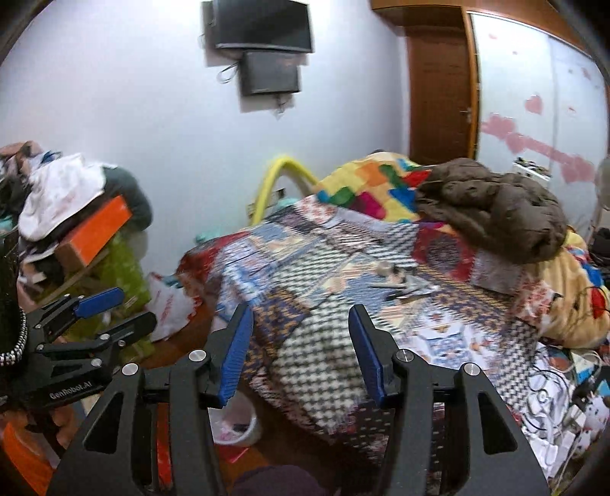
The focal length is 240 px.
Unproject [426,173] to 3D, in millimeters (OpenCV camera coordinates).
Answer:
(603, -369, 940)

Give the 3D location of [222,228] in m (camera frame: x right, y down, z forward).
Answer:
(-0.472, -0.147, 1.411)

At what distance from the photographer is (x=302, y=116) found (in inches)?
57.82

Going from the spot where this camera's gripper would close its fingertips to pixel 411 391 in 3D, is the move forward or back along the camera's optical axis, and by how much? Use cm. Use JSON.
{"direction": "back", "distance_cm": 7.2}

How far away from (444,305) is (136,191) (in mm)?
1131

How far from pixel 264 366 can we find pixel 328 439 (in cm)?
23.0

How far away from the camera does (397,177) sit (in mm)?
968

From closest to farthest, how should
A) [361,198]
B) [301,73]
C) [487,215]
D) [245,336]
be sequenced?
[245,336], [487,215], [361,198], [301,73]

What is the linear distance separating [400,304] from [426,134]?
9.132 ft

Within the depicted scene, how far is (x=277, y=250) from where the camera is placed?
659 millimetres

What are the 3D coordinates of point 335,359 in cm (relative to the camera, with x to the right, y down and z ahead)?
(7.3, 20.7, 41.8)

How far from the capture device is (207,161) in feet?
3.853

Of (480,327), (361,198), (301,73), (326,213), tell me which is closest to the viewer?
(480,327)

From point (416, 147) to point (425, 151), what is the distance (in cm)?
14.3

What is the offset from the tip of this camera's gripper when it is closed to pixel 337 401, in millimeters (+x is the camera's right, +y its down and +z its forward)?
(76, 251, 255)

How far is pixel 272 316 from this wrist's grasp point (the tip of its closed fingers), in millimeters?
409

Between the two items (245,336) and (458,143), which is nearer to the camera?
(245,336)

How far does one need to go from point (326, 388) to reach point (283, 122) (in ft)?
4.940

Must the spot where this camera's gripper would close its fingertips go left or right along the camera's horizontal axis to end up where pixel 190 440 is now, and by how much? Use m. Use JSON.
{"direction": "left", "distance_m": 0.029}

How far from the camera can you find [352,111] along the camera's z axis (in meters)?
1.782

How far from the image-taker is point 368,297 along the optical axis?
510 millimetres

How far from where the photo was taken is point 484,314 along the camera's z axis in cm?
40.1

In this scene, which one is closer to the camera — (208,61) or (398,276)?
(398,276)

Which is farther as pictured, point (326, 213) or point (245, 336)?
point (326, 213)

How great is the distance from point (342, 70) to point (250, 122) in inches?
40.47

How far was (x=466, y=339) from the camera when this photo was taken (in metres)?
0.365

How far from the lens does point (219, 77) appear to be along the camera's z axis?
3.204 feet
